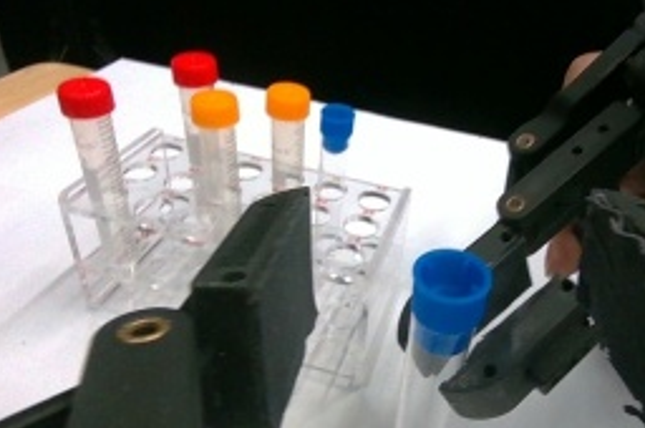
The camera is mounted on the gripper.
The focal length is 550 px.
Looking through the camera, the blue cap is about 12 cm away.
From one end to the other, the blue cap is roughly 2 cm.
